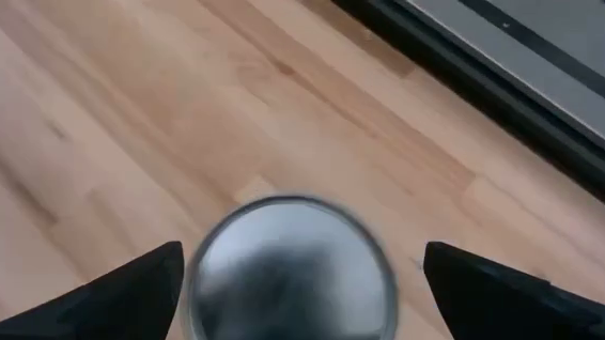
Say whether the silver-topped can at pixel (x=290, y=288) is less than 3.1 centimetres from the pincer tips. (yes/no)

Yes

